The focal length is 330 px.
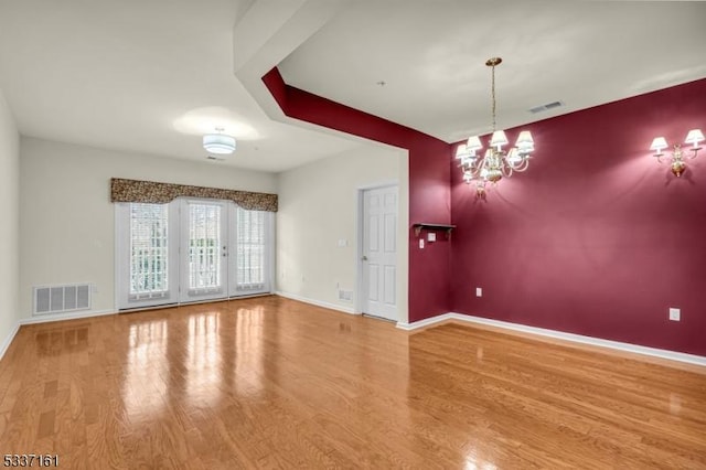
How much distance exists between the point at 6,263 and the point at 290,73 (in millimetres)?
3934

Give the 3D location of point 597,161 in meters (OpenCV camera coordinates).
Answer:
(2.97, -0.89, 4.04)

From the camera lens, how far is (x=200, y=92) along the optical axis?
347 centimetres

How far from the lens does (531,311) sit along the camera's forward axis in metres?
4.57

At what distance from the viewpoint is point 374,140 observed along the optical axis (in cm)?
438

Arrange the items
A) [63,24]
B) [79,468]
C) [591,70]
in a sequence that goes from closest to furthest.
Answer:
[79,468] < [63,24] < [591,70]

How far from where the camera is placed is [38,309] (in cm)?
502

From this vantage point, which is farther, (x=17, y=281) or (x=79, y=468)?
(x=17, y=281)

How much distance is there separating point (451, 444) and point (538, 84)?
11.2ft

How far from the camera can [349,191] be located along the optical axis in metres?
5.87

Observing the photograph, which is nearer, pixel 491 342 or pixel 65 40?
pixel 65 40

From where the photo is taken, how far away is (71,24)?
94.4 inches

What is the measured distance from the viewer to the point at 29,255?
4996 mm

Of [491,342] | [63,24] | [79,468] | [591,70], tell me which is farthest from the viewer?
[491,342]

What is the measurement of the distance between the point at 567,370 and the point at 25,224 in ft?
24.2

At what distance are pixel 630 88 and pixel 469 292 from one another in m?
3.22

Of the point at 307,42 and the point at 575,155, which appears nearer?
the point at 307,42

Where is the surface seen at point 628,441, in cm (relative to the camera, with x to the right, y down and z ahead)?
(175, 132, 212)

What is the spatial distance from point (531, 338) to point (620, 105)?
9.83ft

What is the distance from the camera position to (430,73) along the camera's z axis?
3.21m

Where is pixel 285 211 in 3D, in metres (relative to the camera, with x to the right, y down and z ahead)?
(-1.52, -0.53, 7.43)

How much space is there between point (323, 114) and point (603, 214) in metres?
3.54

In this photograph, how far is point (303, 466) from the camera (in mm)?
1878
